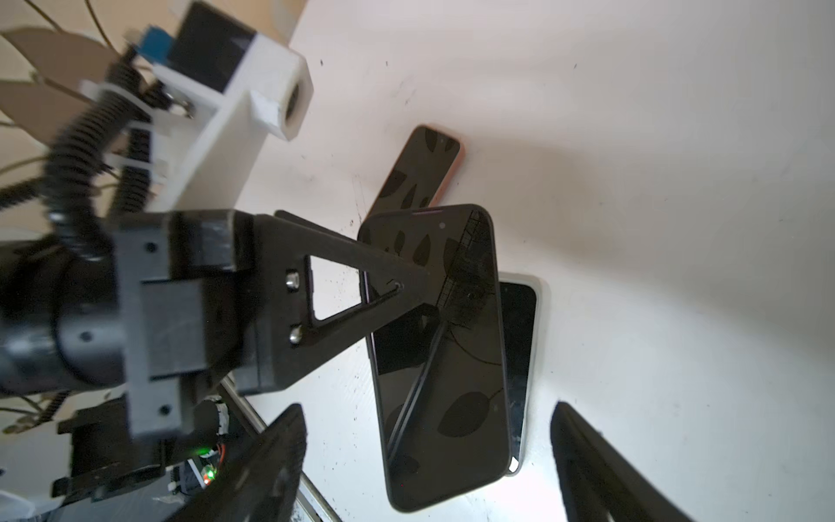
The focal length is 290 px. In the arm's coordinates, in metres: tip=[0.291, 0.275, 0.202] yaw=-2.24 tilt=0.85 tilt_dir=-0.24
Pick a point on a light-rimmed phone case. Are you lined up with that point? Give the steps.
Light-rimmed phone case: pixel (520, 361)
Where the gripper would land if lowered straight down: (486, 390)
Gap right in the image ≈ 0.005 m
Gap up in the image ≈ 0.009 m
Image right, in the arm's axes = (cos(yaw), sin(yaw)) = (cos(-2.24), sin(-2.24)) = (-0.620, -0.784)
Image up, in the arm's axes = (-sin(yaw), cos(yaw)) = (0.784, -0.620)
Move = gap right * image right + gap up * image up = 0.005 * (-0.620, -0.784) + 0.009 * (0.784, -0.620) = (0.004, -0.009) m
Goal = tip + move = (0.291, 0.275) + (0.004, -0.009) = (0.295, 0.266) m
Distance to move = sqrt(0.004^2 + (-0.009)^2) = 0.010 m
Lined up (within 0.02 m)? 0.010 < 0.02, so yes
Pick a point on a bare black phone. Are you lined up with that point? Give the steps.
Bare black phone: pixel (438, 353)
Where the gripper would land if lowered straight down: (486, 390)
Gap right in the image ≈ -0.019 m
Gap up in the image ≈ 0.018 m
Image right, in the arm's axes = (cos(yaw), sin(yaw)) = (cos(-2.24), sin(-2.24)) = (-0.620, -0.784)
Image up, in the arm's axes = (-sin(yaw), cos(yaw)) = (0.784, -0.620)
Move = gap right * image right + gap up * image up = -0.019 * (-0.620, -0.784) + 0.018 * (0.784, -0.620) = (0.026, 0.004) m
Goal = tip + move = (0.291, 0.275) + (0.026, 0.004) = (0.317, 0.279) m
Distance to move = sqrt(0.026^2 + 0.004^2) = 0.026 m
Lined up (within 0.02 m)? 0.026 >= 0.02, so no
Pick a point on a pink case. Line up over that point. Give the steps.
Pink case: pixel (424, 166)
Where the gripper would land if lowered straight down: (486, 390)
Gap right in the image ≈ -0.080 m
Gap up in the image ≈ 0.206 m
Image right, in the arm's axes = (cos(yaw), sin(yaw)) = (cos(-2.24), sin(-2.24)) = (-0.620, -0.784)
Image up, in the arm's axes = (-sin(yaw), cos(yaw)) = (0.784, -0.620)
Move = gap right * image right + gap up * image up = -0.080 * (-0.620, -0.784) + 0.206 * (0.784, -0.620) = (0.211, -0.065) m
Goal = tip + move = (0.291, 0.275) + (0.211, -0.065) = (0.502, 0.210) m
Distance to move = sqrt(0.211^2 + (-0.065)^2) = 0.221 m
Lined up before moving (within 0.02 m)? 0.221 >= 0.02, so no
